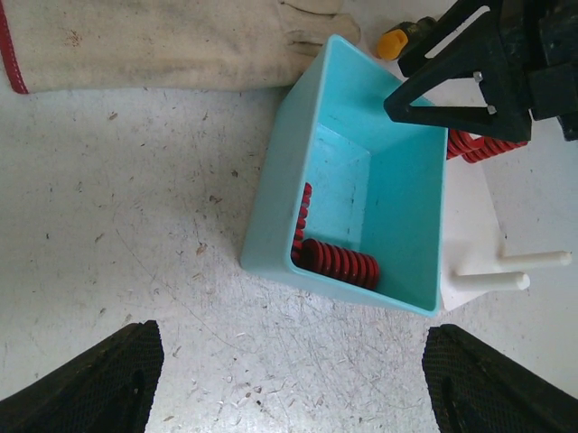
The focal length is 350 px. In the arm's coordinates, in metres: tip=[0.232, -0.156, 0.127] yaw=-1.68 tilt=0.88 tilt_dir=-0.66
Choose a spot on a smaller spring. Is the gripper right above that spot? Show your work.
Smaller spring: at (349, 266)
Spot straight below the gripper: (180, 331)
Gap right in the picture ≈ 0.097 m
Gap up in the picture ≈ 0.040 m
Picture right, in the arm's axes = (cos(yaw), sin(yaw)) = (cos(-1.68), sin(-1.68)) = (-0.109, -0.994)
Picture up, in the arm's axes = (-sin(yaw), cos(yaw)) = (0.994, -0.109)
Move = gap right * picture right + gap up * picture up = 0.097 * (-0.109, -0.994) + 0.040 * (0.994, -0.109) = (0.029, -0.101) m
New position = tip + move = (0.232, -0.156) + (0.029, -0.101) = (0.261, -0.257) m
Distance to move = sqrt(0.029^2 + (-0.101)^2) = 0.105 m
Lined up (within 0.02 m)? 0.105 >= 0.02, so no
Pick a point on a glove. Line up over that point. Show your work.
Glove: at (59, 44)
Spot straight below the gripper: (180, 331)
Gap right in the picture ≈ -0.080 m
Gap up in the picture ≈ 0.143 m
Picture right, in the arm's axes = (cos(yaw), sin(yaw)) = (cos(-1.68), sin(-1.68)) = (-0.109, -0.994)
Picture up, in the arm's axes = (-sin(yaw), cos(yaw)) = (0.994, -0.109)
Move = gap right * picture right + gap up * picture up = -0.080 * (-0.109, -0.994) + 0.143 * (0.994, -0.109) = (0.151, 0.064) m
New position = tip + move = (0.232, -0.156) + (0.151, 0.064) = (0.383, -0.092) m
Distance to move = sqrt(0.151^2 + 0.064^2) = 0.164 m
Lined up to begin with (within 0.02 m)? 0.164 >= 0.02, so no
